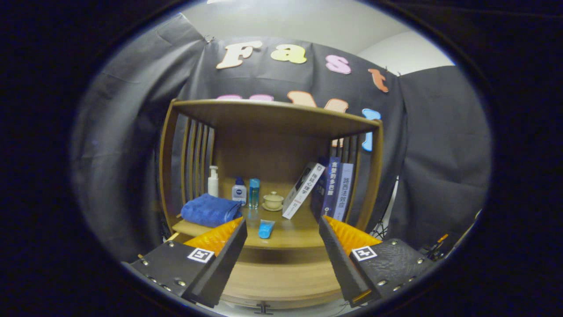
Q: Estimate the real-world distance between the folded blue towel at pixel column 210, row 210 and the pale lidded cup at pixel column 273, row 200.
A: 9.6 inches
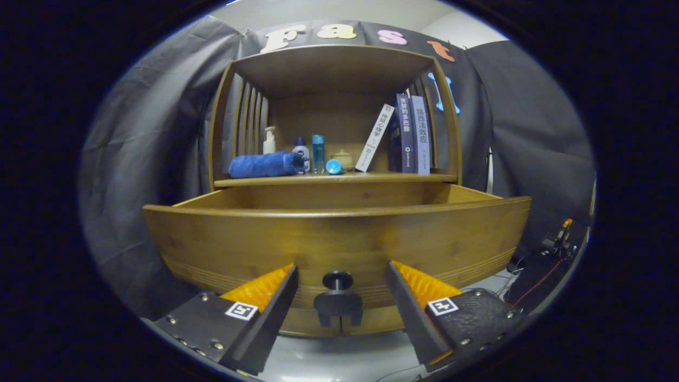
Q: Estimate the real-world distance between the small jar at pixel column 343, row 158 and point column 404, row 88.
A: 15.7 inches
